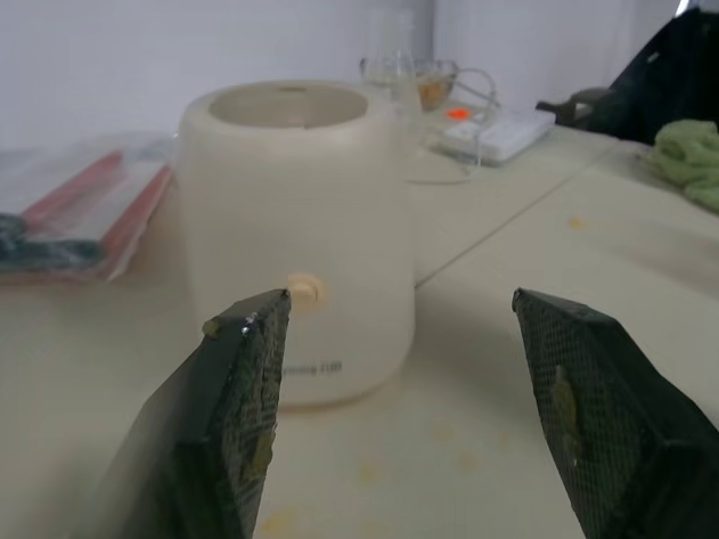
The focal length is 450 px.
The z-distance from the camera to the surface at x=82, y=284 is 375 mm.
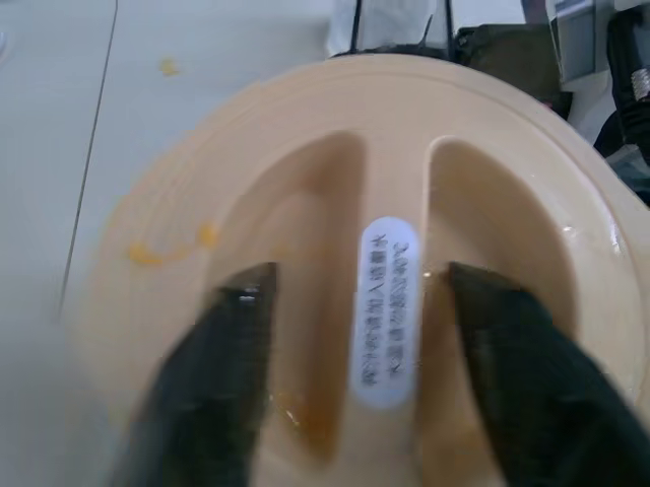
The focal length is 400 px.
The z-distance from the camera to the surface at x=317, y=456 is 91 mm.
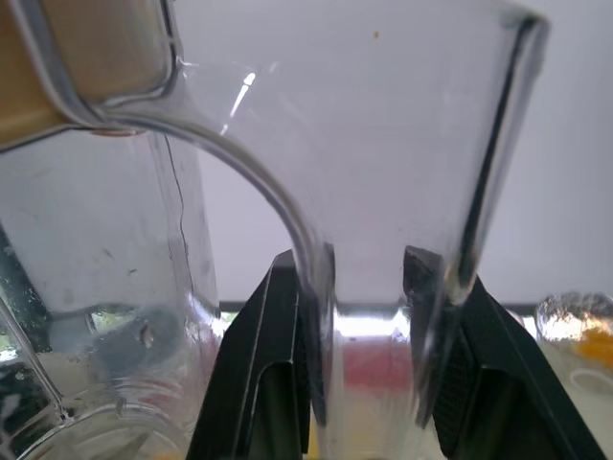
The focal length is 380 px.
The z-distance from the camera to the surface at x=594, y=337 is 501 mm.
